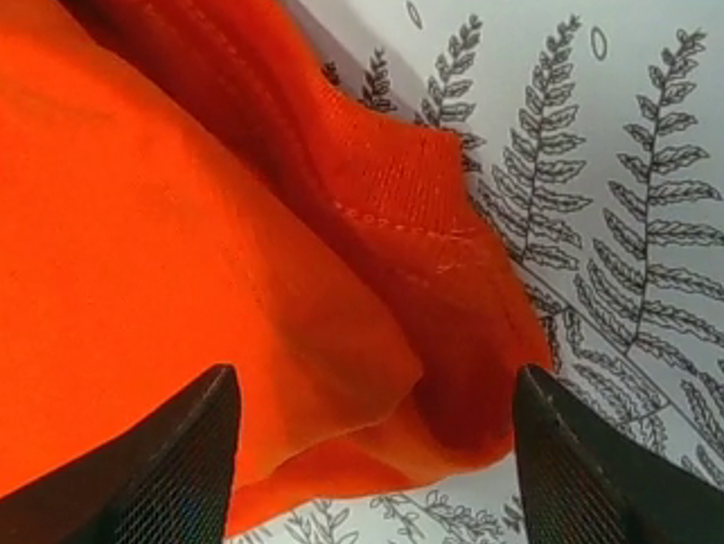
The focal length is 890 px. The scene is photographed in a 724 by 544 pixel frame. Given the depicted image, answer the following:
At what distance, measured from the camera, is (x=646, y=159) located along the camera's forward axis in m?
0.143

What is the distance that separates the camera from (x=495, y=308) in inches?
6.32

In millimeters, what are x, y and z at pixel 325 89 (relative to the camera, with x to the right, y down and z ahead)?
(-6, -32, 157)

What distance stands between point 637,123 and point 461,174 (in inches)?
1.30

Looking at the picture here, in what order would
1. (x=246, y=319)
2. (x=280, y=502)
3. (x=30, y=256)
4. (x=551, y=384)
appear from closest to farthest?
1. (x=551, y=384)
2. (x=246, y=319)
3. (x=30, y=256)
4. (x=280, y=502)

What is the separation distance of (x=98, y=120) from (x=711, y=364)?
111 mm

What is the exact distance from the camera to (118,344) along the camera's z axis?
18.0 cm

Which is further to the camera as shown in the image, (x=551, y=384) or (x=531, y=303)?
(x=531, y=303)

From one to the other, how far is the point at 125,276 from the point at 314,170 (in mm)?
42

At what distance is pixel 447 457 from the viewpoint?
0.533ft

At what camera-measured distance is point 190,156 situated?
0.480 ft

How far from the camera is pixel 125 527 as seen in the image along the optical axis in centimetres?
8.5

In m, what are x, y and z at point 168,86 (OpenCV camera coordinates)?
(-0.040, -0.038, 0.182)

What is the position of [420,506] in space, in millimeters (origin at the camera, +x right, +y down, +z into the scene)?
(13, 52, 198)

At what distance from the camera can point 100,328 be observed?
0.596 ft

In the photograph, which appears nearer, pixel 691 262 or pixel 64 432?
pixel 691 262

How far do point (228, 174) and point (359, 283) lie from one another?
0.029 metres

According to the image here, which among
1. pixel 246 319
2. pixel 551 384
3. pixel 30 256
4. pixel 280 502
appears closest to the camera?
pixel 551 384

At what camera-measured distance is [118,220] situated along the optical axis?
0.164 m

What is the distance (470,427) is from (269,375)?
3.8cm

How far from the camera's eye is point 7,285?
0.629 ft

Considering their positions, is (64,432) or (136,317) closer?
(136,317)

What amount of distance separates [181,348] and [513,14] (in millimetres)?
86
